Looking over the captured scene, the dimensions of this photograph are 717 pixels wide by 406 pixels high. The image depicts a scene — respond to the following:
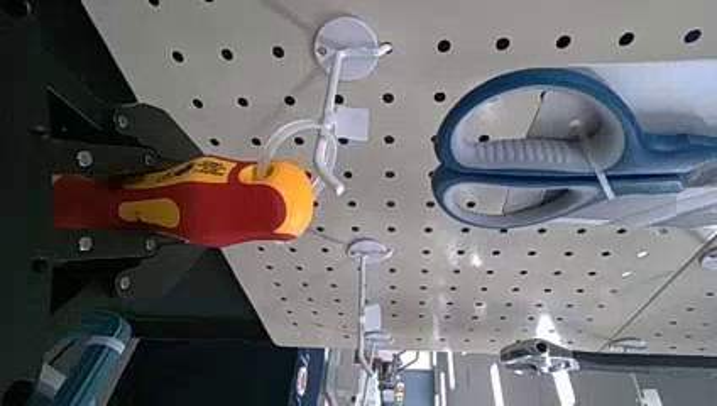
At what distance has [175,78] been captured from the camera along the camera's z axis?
0.21 meters

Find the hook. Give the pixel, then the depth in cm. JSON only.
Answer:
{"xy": [322, 127], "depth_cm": 14.2}

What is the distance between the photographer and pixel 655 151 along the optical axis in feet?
0.38

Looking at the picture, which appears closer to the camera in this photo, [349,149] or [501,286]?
[349,149]

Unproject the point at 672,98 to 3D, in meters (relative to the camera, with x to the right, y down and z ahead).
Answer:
(0.094, -0.033, 0.110)

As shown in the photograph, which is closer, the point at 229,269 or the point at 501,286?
the point at 501,286

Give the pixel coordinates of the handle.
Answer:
[203,200]

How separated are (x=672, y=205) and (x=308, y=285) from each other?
293 mm

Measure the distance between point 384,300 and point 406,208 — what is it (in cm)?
13.9

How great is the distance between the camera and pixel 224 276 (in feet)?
1.33

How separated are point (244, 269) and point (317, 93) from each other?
0.21m

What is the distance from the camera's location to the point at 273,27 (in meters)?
0.19

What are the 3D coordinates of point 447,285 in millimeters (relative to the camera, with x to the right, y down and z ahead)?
(81, 73, 346)

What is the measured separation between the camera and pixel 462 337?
425 millimetres

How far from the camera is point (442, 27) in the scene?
180 mm

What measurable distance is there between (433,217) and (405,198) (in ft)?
0.10

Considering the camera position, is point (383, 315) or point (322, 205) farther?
point (383, 315)

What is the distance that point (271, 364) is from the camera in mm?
1517

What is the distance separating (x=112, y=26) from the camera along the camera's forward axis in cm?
19.2
